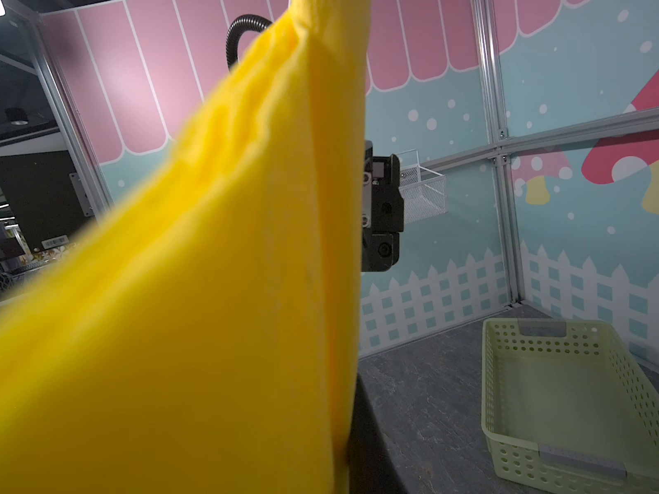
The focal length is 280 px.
**Question:** Which lies at the greater depth: pixel (x=383, y=410) or pixel (x=500, y=469)?
**Answer:** Pixel (x=383, y=410) is the farther one.

**Question:** Which lies at the greater depth: pixel (x=541, y=437) or pixel (x=541, y=93)?
**Answer:** Pixel (x=541, y=93) is the farther one.

**Question:** Which lies at the greater depth: pixel (x=435, y=339) or pixel (x=648, y=52)?
**Answer:** Pixel (x=435, y=339) is the farther one.

**Question:** Pixel (x=370, y=296) from pixel (x=383, y=410), distance? Roughly is fine.
**Answer:** Approximately 29 cm.

**Question:** What's the camera's distance to pixel (x=370, y=296)? Roughly is fine.
**Answer:** Close to 80 cm.

**Question:** Find the distance between pixel (x=648, y=52) and pixel (x=435, y=339). Roughly is fine.
**Answer:** About 65 cm.

